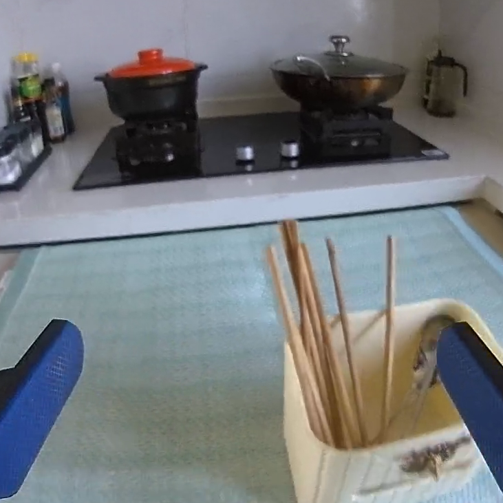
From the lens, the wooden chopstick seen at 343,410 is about 30.5 cm away.
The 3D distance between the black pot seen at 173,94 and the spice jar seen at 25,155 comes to 35.4 cm.
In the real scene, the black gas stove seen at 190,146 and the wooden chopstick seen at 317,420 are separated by 68.0 cm, point to point.
